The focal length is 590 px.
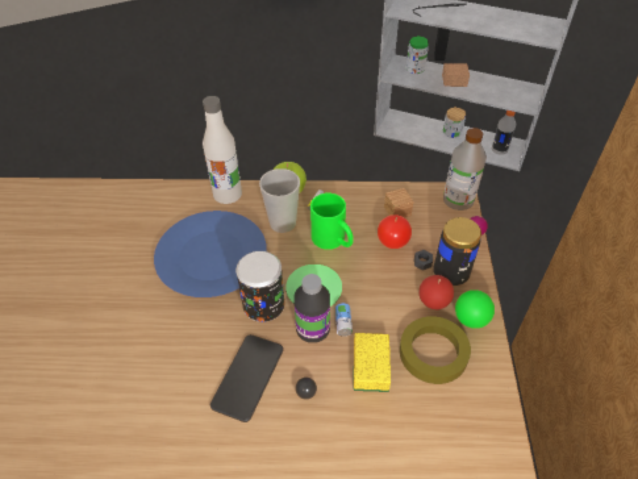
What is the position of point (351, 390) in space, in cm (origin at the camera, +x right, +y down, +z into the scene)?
(5.2, 23.9, 93.1)

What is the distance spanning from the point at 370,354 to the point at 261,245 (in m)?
0.311

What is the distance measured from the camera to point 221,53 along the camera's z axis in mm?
2786

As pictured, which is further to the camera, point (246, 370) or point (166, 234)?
point (166, 234)

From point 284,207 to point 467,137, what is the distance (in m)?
0.356

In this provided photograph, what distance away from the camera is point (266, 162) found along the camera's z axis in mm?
2283

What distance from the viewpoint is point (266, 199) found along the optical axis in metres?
1.079

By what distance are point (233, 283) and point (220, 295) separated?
34 mm

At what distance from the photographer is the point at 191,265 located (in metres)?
1.093

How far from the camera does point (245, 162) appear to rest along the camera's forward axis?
2284mm

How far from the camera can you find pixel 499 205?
2122mm

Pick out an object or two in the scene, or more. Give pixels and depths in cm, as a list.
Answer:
- plate (205, 253): 111.1 cm
- jar (458, 250): 98.7 cm
- mug (329, 228): 107.4 cm
- battery (343, 320): 98.6 cm

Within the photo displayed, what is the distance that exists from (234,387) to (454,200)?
56.2 cm

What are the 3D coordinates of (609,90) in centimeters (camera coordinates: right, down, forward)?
(125.3, -64.4, 256.7)

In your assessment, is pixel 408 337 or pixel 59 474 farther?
pixel 408 337

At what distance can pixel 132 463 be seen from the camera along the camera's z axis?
33.72 inches

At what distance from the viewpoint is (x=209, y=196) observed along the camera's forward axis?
3.986 feet
